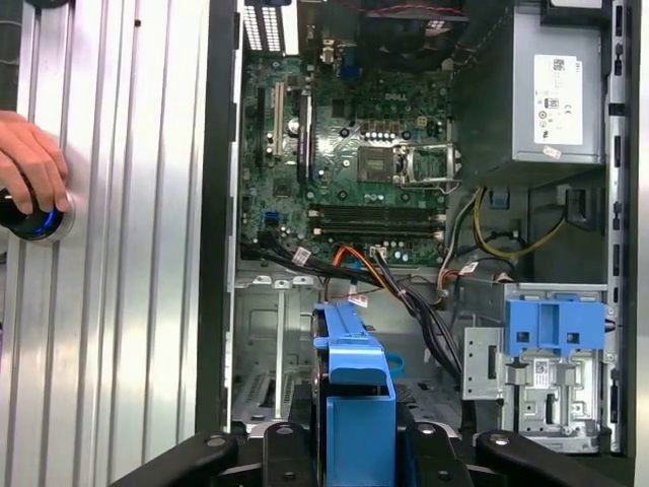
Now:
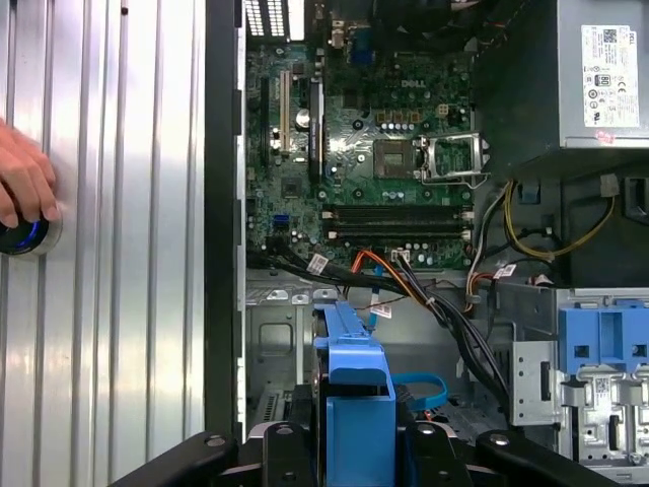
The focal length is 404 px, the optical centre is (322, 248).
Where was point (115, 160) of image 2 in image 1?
[124, 158]
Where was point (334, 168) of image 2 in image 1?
[321, 172]
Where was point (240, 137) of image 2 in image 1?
[235, 143]
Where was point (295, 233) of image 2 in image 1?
[284, 229]
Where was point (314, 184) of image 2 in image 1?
[303, 185]
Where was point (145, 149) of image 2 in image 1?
[152, 149]
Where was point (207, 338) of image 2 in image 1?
[200, 314]
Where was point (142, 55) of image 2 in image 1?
[152, 63]
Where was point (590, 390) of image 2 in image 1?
[531, 371]
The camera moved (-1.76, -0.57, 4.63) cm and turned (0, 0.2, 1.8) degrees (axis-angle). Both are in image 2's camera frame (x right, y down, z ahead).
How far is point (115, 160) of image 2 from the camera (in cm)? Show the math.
Match in image 1: (124, 158)
Lens distortion: small
Without the rotation = (124, 158) rotated by (0, -0.2, -1.8) degrees = (120, 164)
Disparity in x = 120 - 115 = 5 px, too small to triangulate
Estimated depth ~ 44.2 cm
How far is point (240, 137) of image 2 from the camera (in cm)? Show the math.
Match in image 1: (235, 143)
Lens distortion: small
Without the rotation = (235, 143) rotated by (0, -0.2, -1.8) degrees = (230, 146)
Disparity in x = 230 - 240 = -10 px
Pixels from centre = 230 - 322 = -92 px
Depth = (focal length * move right - pixels from centre * move ahead) / disparity = (404 * (-1.76) - (-92) * 4.63) / (-10) = (-711.04 - (-425.96)) / (-10) = -285.08 / (-10) = 28.5 cm
